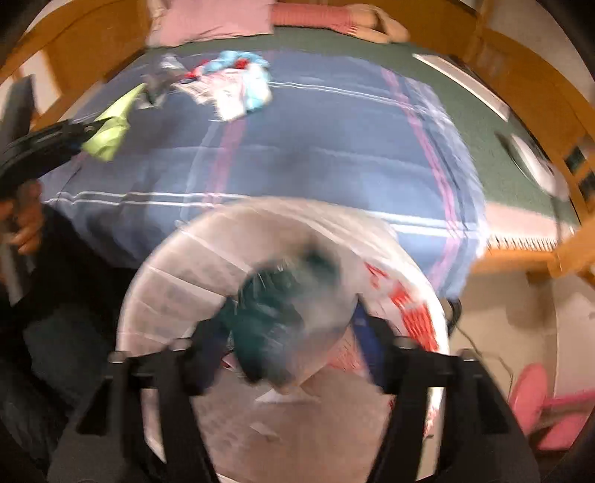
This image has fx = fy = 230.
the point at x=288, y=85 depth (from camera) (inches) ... 15.4
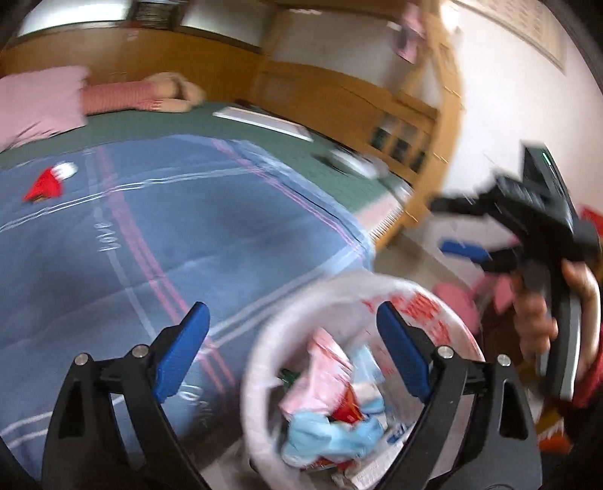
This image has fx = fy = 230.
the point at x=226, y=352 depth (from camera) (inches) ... 7.6
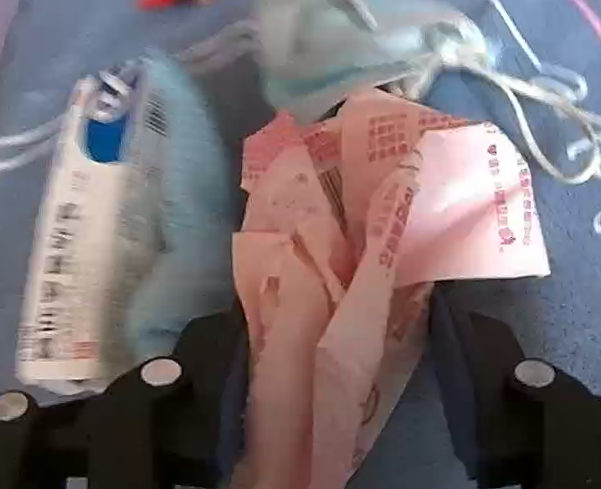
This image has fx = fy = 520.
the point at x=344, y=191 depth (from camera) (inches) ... 4.4
